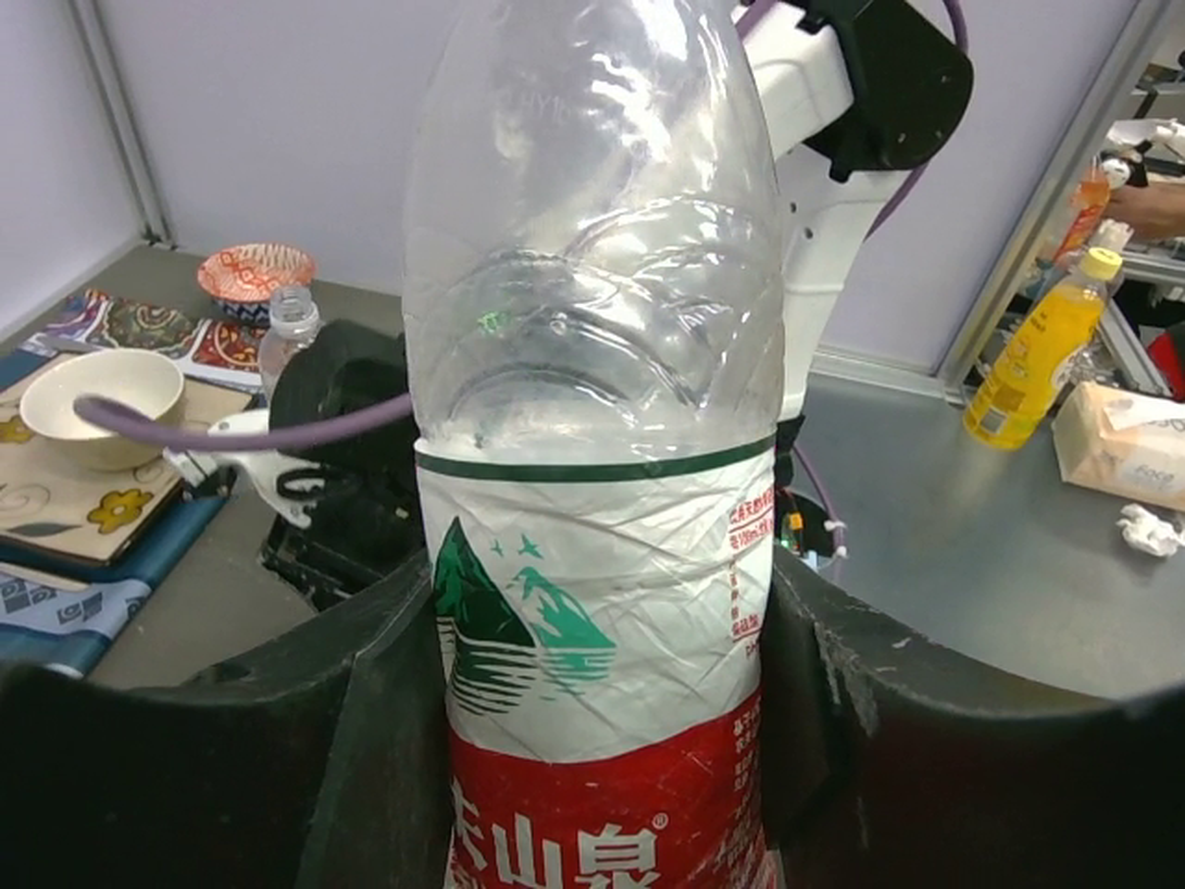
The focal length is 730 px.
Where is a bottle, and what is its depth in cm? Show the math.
Pixel: (1010, 406)
Endpoints: (987, 444), (1103, 250)
Size in the image = sqrt((1103 - 987)**2 + (444 - 250)**2) = 226 px
True size ~ 21.8 cm
Distance from the camera = focal length * true size / size in the image = 730 * 21.8 / 226 = 70.4 cm
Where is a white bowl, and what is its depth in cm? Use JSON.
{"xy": [137, 378], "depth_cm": 62.7}
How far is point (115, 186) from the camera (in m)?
0.878
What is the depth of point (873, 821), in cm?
6.5
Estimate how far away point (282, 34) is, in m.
0.756
